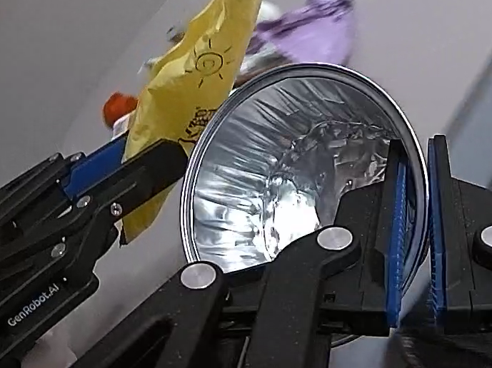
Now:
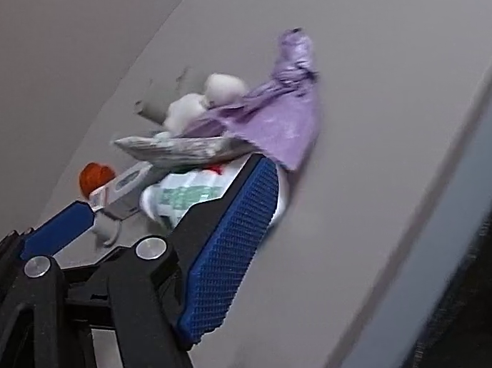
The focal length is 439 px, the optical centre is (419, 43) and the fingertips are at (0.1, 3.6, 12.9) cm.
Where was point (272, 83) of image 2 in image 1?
[308, 8]
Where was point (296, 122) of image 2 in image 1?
[331, 40]
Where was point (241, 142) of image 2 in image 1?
[275, 59]
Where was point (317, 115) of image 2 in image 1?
[351, 36]
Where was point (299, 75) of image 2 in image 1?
[335, 2]
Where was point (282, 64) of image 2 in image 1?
out of view
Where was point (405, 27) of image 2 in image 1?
out of view
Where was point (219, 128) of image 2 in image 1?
[257, 43]
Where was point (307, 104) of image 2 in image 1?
[342, 27]
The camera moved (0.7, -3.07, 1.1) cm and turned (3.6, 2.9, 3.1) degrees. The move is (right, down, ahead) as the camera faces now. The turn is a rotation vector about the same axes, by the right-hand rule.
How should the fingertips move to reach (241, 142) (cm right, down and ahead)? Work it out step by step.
Match in image 1: (275, 59)
Lens distortion: too large to triangulate
Estimated depth ≈ 26.4 cm
Right of the camera ≈ -11.6 cm
Down from the camera ≈ 6.5 cm
Offset = (right, down, depth) - fingertips = (-11.6, 6.5, 26.4) - (0.1, 3.6, 12.9) = (-11.7, 2.9, 13.5) cm
Is that point where the fingertips would close? no
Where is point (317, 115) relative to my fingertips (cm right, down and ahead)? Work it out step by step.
Match in image 1: (351, 36)
Lens distortion: small
With the camera's turn undone = (351, 36) rotated by (-3.6, -2.9, -3.1) degrees = (328, 68)
Disparity in y = 68 - 115 = -47 px
Pixels from centre = 68 - 43 = 25 px
Depth = (focal length * move down - pixels from centre * move ahead) / disparity = (439 * (-3.07) - 25 * 1.1) / (-47) = (-1347.73 - 27.5) / (-47) = -1375.23 / (-47) = 29.3 cm
Right of the camera ≈ -7.0 cm
Down from the camera ≈ 4.9 cm
Offset = (right, down, depth) - fingertips = (-7.0, 4.9, 29.3) - (0.1, 3.6, 12.9) = (-7.1, 1.3, 16.4) cm
Is that point where the fingertips would close? no
